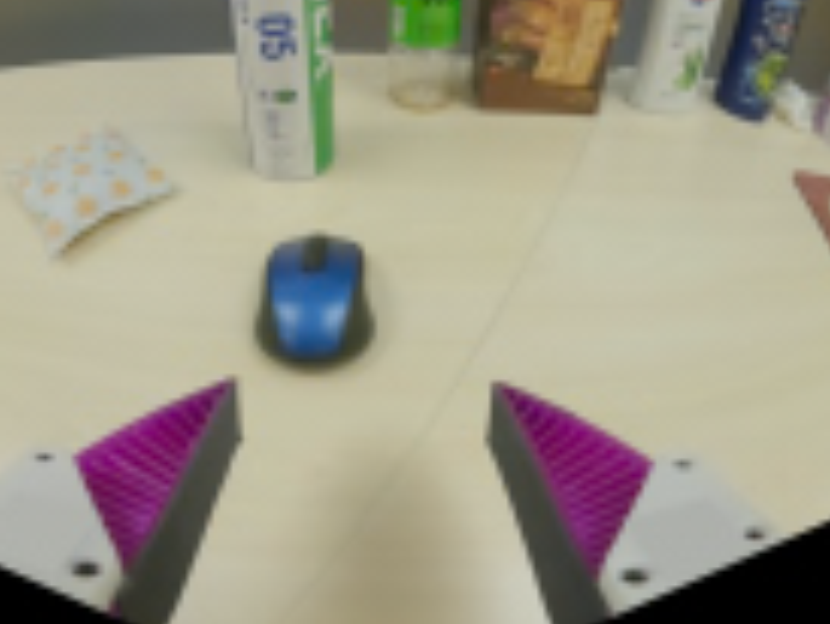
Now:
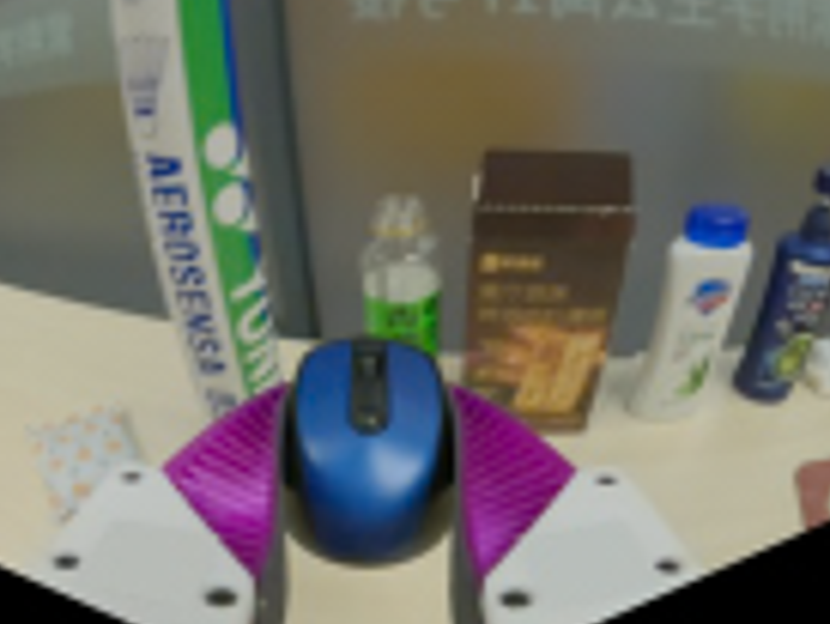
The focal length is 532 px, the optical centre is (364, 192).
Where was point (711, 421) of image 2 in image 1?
[703, 125]
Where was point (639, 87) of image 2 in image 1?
out of view
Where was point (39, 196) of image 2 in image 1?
out of view
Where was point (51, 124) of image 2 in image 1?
out of view
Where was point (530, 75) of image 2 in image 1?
out of view
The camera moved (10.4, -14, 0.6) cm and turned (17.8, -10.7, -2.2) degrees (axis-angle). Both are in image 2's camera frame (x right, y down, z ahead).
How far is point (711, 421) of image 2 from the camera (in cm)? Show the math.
Match in image 1: (703, 125)
Lens distortion: too large to triangulate
Depth by eye ≈ 38.4 cm
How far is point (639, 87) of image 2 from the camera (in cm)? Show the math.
Match in image 1: out of view, so can't triangulate
Depth by eye ≈ 49.8 cm
